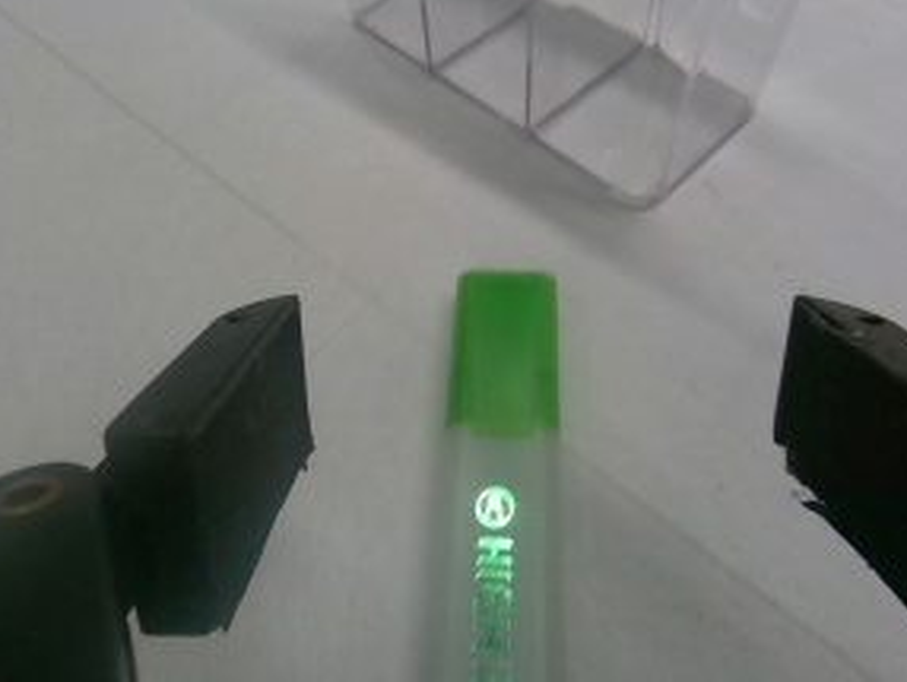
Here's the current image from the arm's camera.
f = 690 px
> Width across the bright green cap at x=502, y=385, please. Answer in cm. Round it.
2
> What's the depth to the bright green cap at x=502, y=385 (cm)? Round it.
15
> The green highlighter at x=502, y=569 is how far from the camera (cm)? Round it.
13
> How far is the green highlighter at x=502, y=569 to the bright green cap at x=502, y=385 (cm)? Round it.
4
